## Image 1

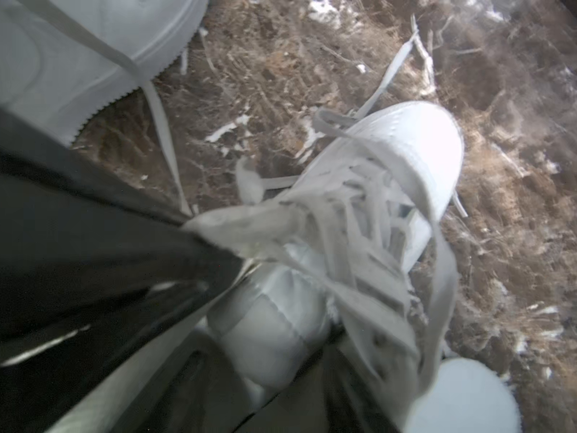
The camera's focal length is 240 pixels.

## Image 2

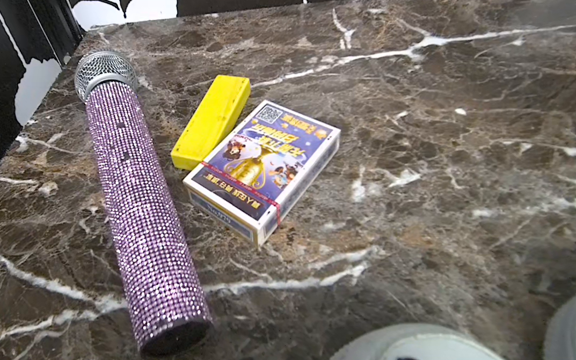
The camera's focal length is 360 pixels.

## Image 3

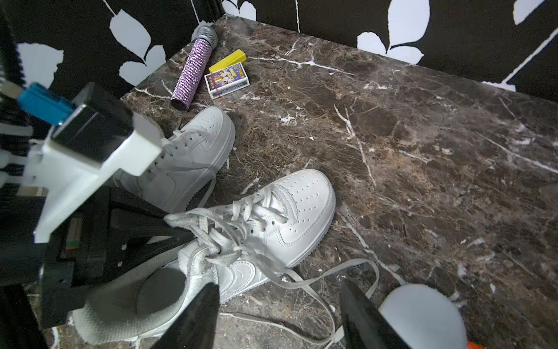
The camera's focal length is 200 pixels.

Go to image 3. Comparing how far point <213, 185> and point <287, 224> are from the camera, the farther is point <213, 185>.
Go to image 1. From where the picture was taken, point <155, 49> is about 161mm away.
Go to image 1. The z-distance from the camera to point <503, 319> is 224mm.
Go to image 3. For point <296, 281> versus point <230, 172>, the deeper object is point <230, 172>.
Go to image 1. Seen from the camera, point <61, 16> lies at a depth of 99mm.
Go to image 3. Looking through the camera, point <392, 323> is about 212mm away.
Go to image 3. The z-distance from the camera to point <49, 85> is 417mm.
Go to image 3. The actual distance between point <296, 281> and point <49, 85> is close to 619mm.
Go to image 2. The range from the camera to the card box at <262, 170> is 225mm.
